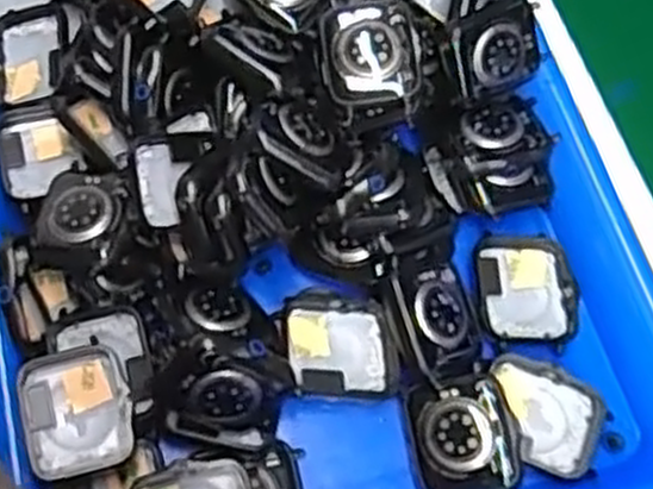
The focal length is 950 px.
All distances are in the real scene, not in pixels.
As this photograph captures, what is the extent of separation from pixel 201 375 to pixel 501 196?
14.3cm

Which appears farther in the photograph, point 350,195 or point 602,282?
point 602,282

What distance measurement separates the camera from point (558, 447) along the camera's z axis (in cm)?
36.9

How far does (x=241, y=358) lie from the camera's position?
0.325 meters

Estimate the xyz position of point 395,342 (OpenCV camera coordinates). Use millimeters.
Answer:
(25, 36, 366)

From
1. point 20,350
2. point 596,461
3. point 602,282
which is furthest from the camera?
point 602,282

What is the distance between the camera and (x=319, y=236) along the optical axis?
0.380 meters

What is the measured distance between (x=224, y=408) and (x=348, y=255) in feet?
0.260

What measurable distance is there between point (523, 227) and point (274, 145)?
11.5 centimetres

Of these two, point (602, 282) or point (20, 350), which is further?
point (602, 282)

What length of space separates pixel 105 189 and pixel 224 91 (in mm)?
62

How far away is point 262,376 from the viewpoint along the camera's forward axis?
0.325 m

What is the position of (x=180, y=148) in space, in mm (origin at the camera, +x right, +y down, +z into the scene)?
(-56, -37, 360)

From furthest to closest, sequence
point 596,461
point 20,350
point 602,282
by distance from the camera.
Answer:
point 602,282 → point 596,461 → point 20,350

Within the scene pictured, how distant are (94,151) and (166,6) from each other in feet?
0.222

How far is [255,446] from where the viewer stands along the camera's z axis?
1.142 ft

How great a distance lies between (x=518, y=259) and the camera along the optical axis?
1.309ft

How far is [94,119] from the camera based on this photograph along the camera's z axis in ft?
1.249

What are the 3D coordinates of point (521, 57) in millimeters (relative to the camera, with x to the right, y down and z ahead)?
(78, -76, 391)

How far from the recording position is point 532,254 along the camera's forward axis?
15.84 inches

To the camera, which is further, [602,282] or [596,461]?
[602,282]

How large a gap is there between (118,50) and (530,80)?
0.170 m

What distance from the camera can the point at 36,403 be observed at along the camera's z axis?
333mm
